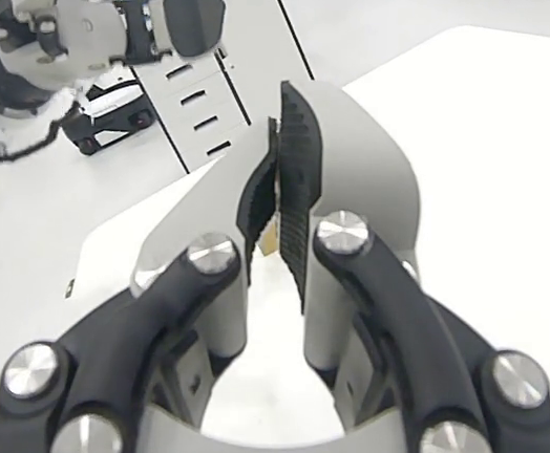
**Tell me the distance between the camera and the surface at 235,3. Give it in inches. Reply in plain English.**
Somewhere near 73.3 in.

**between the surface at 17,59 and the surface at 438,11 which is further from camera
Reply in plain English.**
I think the surface at 438,11.

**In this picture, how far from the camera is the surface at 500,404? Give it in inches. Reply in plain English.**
I'd estimate 2.9 in.

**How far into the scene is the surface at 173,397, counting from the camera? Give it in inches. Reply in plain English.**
The surface at 173,397 sits about 3.2 in away.

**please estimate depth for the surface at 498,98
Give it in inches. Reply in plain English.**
Roughly 18.3 in from the viewpoint.

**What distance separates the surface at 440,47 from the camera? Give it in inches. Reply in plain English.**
It's 24.6 in away.

